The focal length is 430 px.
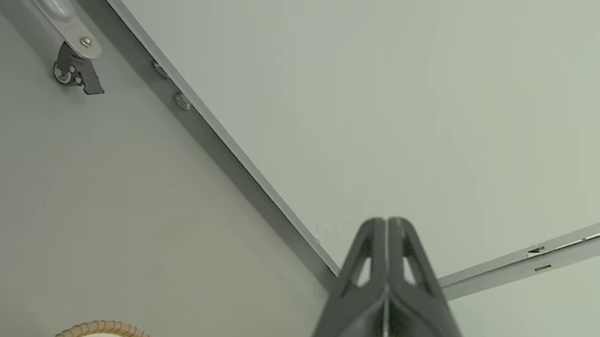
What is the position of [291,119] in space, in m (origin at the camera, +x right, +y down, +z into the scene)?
(-0.012, -0.085, 0.783)

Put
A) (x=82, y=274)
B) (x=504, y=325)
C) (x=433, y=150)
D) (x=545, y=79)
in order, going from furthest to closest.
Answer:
(x=504, y=325)
(x=433, y=150)
(x=545, y=79)
(x=82, y=274)

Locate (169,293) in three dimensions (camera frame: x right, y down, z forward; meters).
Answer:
(-0.192, 0.189, 0.668)

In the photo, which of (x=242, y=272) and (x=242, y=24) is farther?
(x=242, y=272)

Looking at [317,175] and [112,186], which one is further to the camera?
[317,175]

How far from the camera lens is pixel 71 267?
574mm

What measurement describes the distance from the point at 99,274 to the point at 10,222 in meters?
0.118

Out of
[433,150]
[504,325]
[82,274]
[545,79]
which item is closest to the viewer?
[82,274]

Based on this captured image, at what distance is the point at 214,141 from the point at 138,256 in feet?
1.057

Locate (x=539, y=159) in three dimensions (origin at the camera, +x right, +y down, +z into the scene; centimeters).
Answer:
(42.8, -2.0, 71.6)

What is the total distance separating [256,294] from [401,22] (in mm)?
538

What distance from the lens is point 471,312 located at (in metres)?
0.938

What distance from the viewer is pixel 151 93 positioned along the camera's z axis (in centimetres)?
83.0

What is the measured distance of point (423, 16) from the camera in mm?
646

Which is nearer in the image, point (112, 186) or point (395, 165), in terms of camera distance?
point (112, 186)

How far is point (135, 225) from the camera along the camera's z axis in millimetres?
676

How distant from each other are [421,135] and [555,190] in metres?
0.280

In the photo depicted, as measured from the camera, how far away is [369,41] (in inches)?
26.91

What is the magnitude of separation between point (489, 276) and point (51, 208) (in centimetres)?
80.4

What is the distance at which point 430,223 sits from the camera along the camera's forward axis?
834 millimetres

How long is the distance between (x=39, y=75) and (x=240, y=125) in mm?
297

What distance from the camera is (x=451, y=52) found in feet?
2.176

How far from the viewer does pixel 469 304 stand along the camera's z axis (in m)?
0.926
